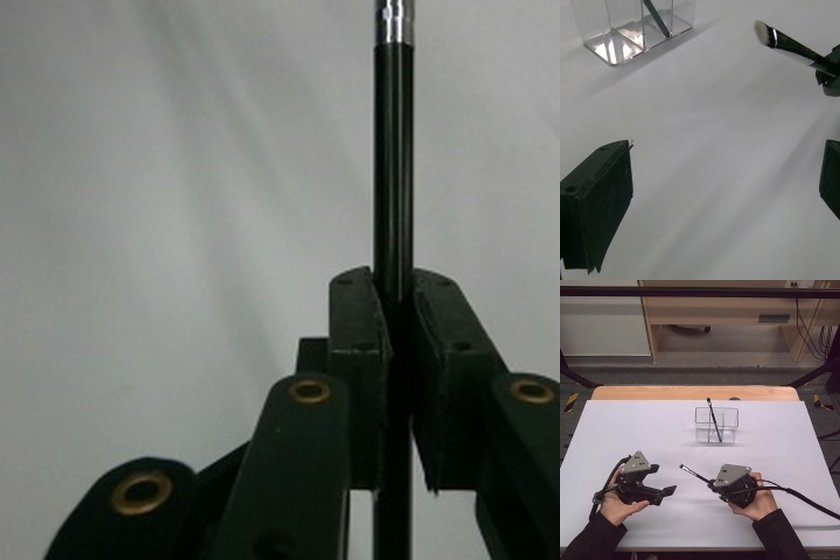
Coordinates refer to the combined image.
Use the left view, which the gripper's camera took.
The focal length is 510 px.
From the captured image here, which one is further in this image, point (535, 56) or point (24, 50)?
point (535, 56)

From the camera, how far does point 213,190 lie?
203mm

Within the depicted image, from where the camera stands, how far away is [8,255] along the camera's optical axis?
182mm

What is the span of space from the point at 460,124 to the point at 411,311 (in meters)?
0.184

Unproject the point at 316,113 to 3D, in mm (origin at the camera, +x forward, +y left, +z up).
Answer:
(228, -17, 75)

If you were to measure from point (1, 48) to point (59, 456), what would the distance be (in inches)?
6.67

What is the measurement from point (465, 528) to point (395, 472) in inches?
3.68

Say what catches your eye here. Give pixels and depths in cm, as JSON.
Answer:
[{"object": "brush", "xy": [393, 141], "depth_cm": 8.1}]

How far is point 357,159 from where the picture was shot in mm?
218

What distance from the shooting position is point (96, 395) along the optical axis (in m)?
0.164

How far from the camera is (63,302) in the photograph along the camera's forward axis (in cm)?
17.7

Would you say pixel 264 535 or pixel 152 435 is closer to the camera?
pixel 264 535

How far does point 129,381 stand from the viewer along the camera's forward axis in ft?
0.548

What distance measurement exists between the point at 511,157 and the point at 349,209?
0.090 meters

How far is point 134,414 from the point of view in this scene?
16.3cm

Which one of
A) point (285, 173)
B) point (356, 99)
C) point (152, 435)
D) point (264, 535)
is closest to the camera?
point (264, 535)

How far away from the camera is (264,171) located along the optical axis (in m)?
0.210

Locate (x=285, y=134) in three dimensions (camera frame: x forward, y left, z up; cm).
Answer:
(22.0, -0.3, 6.3)
